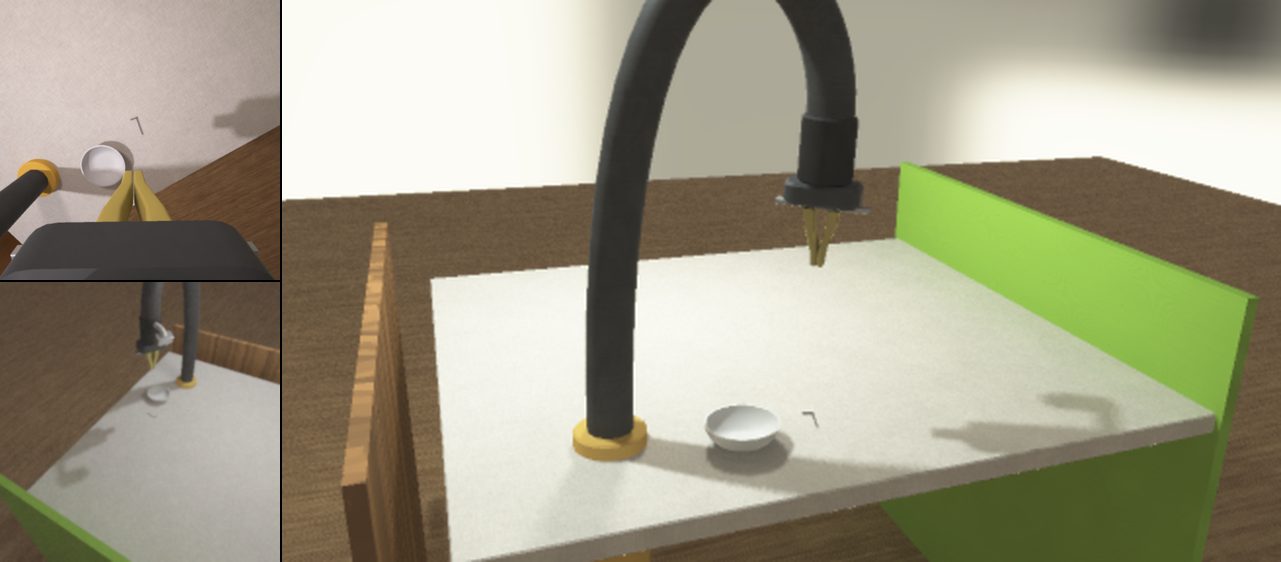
If I'm looking through this camera, how far away is the spot at (244,142)?
(A) 721 mm
(B) 370 mm
=> B
Camera distance of the bowl located at (102,165)?
(A) 380 mm
(B) 191 mm
(C) 757 mm
=> A
the camera and the hex key located at (138,123) more than 720 mm apart?
(A) Yes
(B) No
=> B
Of the spot at (54,173) and the spot at (205,169), which has the smaller depth?
(A) the spot at (54,173)
(B) the spot at (205,169)
=> A
Kindly provide the distance between the bowl located at (102,165) and the hex key located at (138,123).
(A) 418 mm
(B) 763 mm
(C) 125 mm
(D) 229 mm
=> C
Could you estimate how far the spot at (265,47) is from the camera?
(A) 776 mm
(B) 319 mm
(C) 204 mm
(D) 497 mm
=> B
How far does the camera sit from the spot at (11,47)?
(A) 101 mm
(B) 215 mm
(C) 314 mm
(D) 147 mm
=> C
